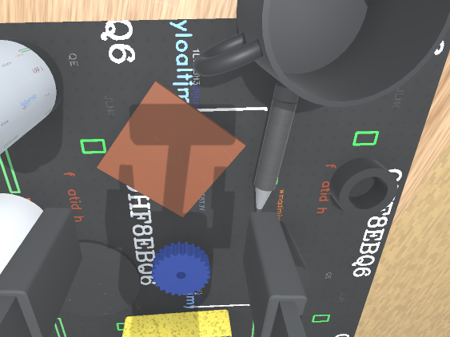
[INFO] the tile at 170,151 range from camera: 0.251 m
[INFO] side shift to align with the roll of tape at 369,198: right by 0.166 m
[INFO] the mug at 336,30 lateral displacement from the jaws: right by 0.109 m
[INFO] fingertips nearer the sponge at 178,333 or the gear: the gear
